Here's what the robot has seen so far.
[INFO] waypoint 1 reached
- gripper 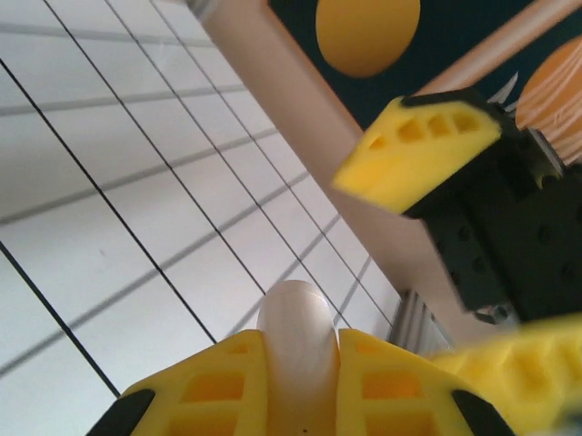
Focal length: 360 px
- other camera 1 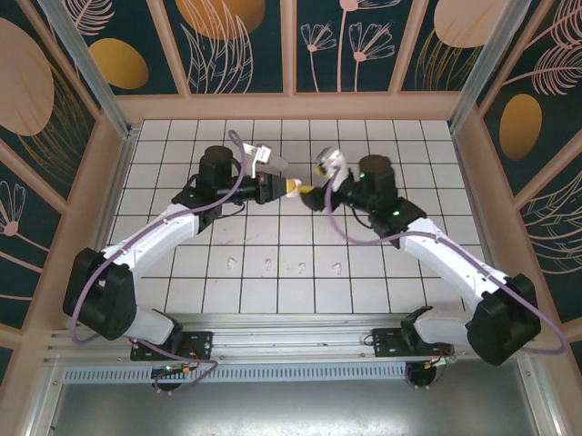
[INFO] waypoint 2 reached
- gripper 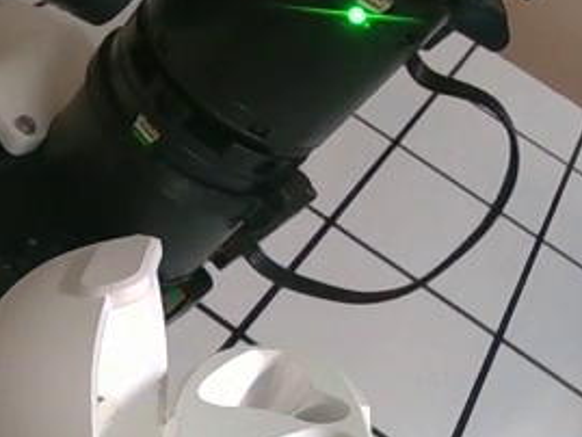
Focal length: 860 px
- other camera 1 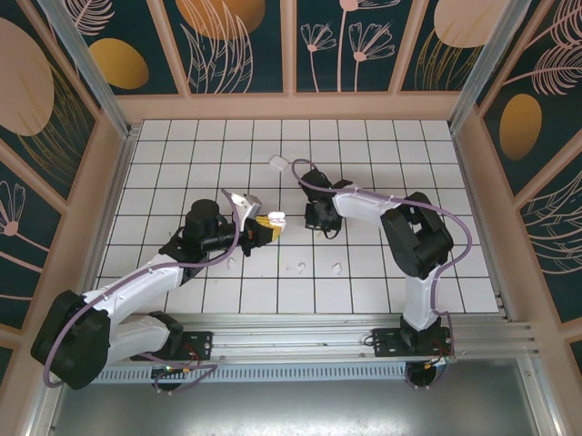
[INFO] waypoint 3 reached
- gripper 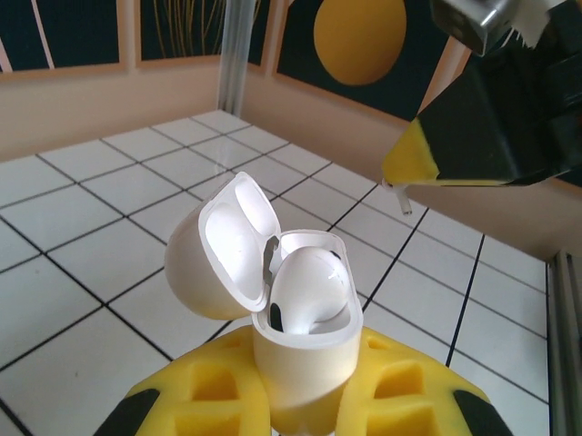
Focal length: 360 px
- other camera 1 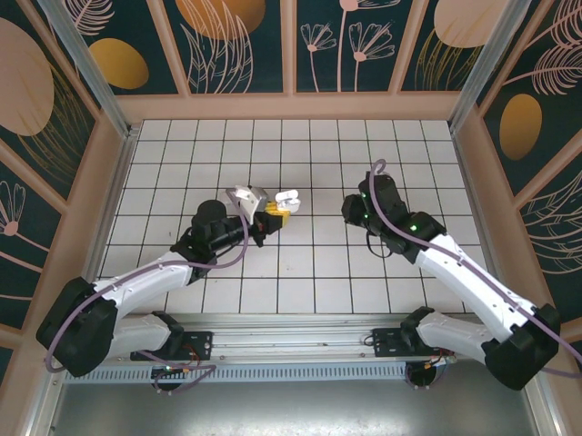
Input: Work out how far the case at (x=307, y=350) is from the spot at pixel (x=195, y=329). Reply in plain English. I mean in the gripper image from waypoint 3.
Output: It's about 12.0 inches.
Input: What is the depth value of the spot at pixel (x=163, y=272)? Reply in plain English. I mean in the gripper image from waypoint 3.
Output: It's 15.2 inches away.
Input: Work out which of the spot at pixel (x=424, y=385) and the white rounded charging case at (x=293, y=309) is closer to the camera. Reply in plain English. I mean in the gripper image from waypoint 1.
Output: The spot at pixel (x=424, y=385) is closest.
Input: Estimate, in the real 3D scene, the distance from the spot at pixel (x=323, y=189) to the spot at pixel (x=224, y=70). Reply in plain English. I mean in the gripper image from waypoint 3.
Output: Straight line: 15.2 inches.
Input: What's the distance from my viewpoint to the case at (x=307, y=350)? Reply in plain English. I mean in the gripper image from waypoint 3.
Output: The camera is 2.4 inches from the case at (x=307, y=350).
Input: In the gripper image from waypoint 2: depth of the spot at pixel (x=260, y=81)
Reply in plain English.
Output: 7.2 inches.
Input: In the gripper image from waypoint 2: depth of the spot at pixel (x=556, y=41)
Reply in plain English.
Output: Roughly 27.7 inches.
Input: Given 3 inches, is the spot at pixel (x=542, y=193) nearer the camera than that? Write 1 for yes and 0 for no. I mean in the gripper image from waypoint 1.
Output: 0
